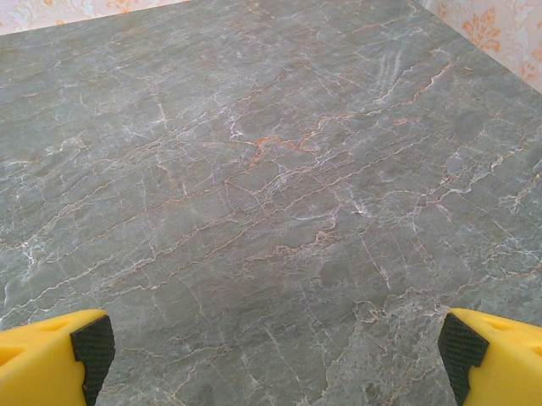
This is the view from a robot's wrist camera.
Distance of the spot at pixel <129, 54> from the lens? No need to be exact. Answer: About 12 inches.
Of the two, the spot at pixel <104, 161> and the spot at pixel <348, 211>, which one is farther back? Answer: The farther one is the spot at pixel <104, 161>.
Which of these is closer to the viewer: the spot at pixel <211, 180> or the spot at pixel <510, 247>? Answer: The spot at pixel <510, 247>, it seems.
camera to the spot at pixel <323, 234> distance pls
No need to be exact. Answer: About 7 inches.
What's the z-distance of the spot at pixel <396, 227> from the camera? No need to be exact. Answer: It's about 7 inches away.
